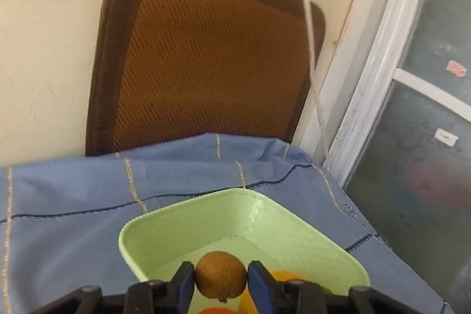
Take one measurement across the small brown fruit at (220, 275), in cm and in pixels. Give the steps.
Physical size ≈ 2.4 cm
Edges: (213, 298), (228, 253)
Apparent size = sqrt((228 - 213)^2 + (298 - 253)^2) = 47 px
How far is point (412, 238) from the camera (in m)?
0.469
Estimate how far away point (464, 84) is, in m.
0.334
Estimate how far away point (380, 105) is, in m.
0.468
